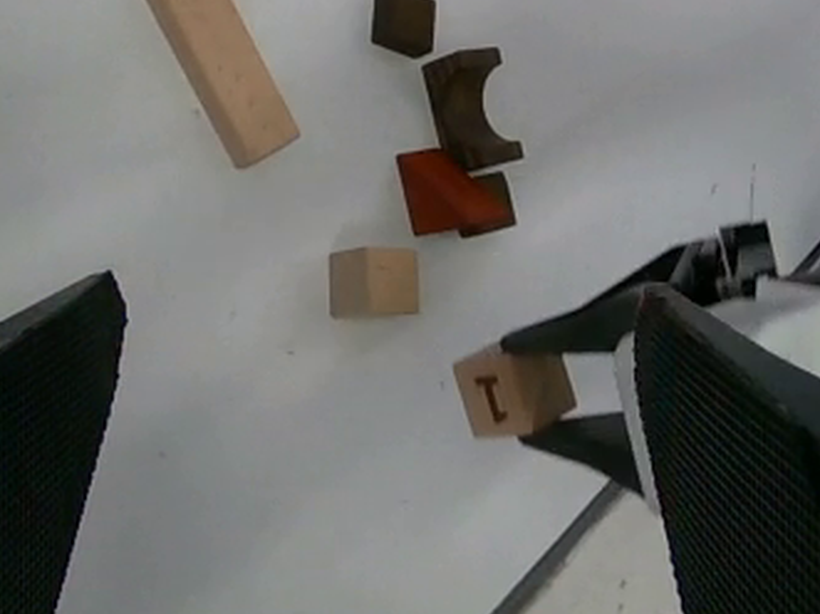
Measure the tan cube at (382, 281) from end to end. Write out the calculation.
Real span: about 3.9 cm
Opposite edges: (331, 284), (418, 280)
Apparent span = sqrt((418 - 331)^2 + (284 - 280)^2) = 87 px
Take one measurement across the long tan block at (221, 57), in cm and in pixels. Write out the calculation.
Real span: about 3.1 cm
Opposite edges: (188, 75), (252, 42)
Apparent span = sqrt((252 - 188)^2 + (75 - 42)^2) = 72 px
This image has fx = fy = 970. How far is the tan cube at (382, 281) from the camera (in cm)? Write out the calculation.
Distance from the camera = focal length * real span / apparent span = 970 * 3.9 / 87 = 43.5 cm
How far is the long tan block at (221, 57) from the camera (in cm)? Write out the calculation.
Distance from the camera = focal length * real span / apparent span = 970 * 3.1 / 72 = 41.8 cm
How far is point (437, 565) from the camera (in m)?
0.459
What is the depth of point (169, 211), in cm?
40.4
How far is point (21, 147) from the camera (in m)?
0.369
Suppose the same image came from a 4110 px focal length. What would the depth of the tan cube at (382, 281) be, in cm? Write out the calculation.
Distance from the camera = focal length * real span / apparent span = 4110 * 3.9 / 87 = 184.2 cm
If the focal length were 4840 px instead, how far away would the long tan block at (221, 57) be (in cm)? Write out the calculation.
Distance from the camera = focal length * real span / apparent span = 4840 * 3.1 / 72 = 208.4 cm
